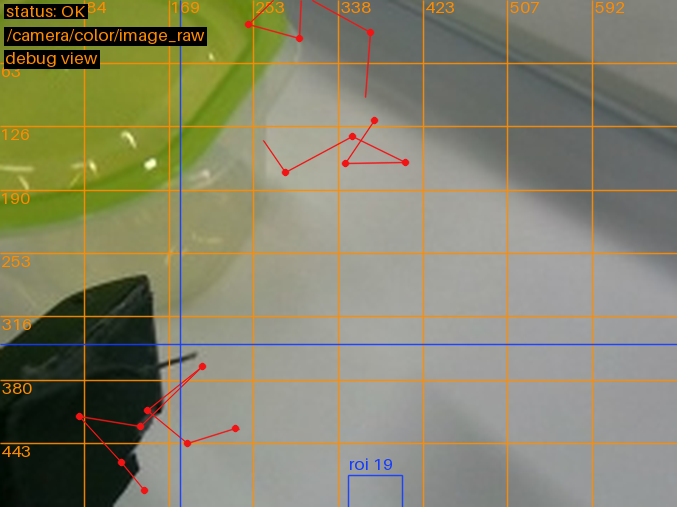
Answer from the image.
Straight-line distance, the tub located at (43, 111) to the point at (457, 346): 115 mm.
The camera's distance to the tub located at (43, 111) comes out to 144 mm.
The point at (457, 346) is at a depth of 163 mm.
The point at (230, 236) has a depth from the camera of 193 mm.
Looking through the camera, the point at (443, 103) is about 219 mm away.
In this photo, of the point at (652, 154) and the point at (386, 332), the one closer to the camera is the point at (386, 332).
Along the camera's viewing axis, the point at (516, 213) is 186 mm out.
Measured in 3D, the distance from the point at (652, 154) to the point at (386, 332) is 107 mm.
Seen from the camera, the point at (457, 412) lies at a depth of 152 mm.
